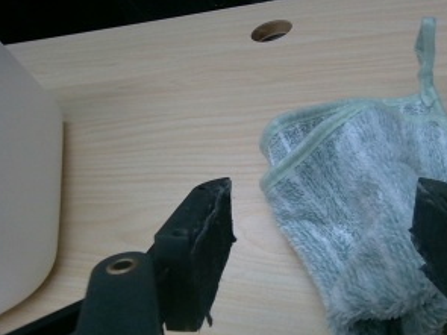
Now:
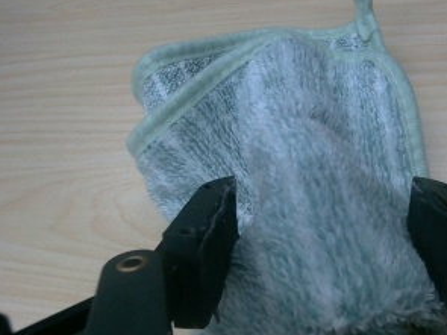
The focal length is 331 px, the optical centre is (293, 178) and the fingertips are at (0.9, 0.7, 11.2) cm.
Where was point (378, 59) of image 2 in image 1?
[440, 120]
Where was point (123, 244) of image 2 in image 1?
[246, 256]
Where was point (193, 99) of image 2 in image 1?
[309, 149]
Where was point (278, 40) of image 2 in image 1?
[366, 108]
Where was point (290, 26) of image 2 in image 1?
[364, 94]
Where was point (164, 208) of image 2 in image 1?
[285, 227]
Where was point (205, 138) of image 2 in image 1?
[316, 177]
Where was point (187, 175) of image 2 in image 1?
[304, 202]
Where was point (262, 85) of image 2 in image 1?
[360, 140]
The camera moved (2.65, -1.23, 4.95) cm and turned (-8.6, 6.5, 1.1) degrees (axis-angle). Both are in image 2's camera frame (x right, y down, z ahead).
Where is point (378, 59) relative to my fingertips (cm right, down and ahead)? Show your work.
In image 1: (440, 120)
Lens distortion: small
Without the rotation = (440, 120) rotated by (8.6, -6.5, -1.1) degrees = (400, 68)
Parallax in x = 400 - 378 = 22 px
Pixels from centre = 400 - 293 = 107 px
Depth = (focal length * move right - pixels from centre * move ahead) / parallax = (331 * 2.65 - 107 * 4.95) / 22 = (877.15 - 529.65) / 22 = 347.5 / 22 = 15.8 cm
Right of the camera = (x - centre x) * depth / focal length = (378 - 293) * 15.8 / 331 = 4.1 cm
Down from the camera = (y - centre y) * depth / focal length = (59 - 178) * 15.8 / 331 = -5.7 cm
Offset = (right, down, depth) - fingertips = (4.1, -5.7, 15.8) - (0.9, 0.7, 11.2) = (3.2, -6.4, 4.6) cm
Between the fingers? no
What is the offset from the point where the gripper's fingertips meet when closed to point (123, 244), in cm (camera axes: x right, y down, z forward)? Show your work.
In image 1: (246, 256)
Lens distortion: small
Without the rotation = (246, 256) rotated by (8.6, -6.5, -1.1) degrees = (209, 207)
Parallax in x = 209 - 123 = 86 px
Pixels from centre = 209 - 293 = -84 px
Depth = (focal length * move right - pixels from centre * move ahead) / parallax = (331 * 2.65 - (-84) * 4.95) / 86 = (877.15 - (-415.8)) / 86 = 1292.95 / 86 = 15.0 cm
Right of the camera = (x - centre x) * depth / focal length = (123 - 293) * 15.0 / 331 = -7.7 cm
Down from the camera = (y - centre y) * depth / focal length = (244 - 178) * 15.0 / 331 = 3.0 cm
Offset = (right, down, depth) - fingertips = (-7.7, 3.0, 15.0) - (0.9, 0.7, 11.2) = (-8.6, 2.3, 3.8) cm
Between the fingers? no
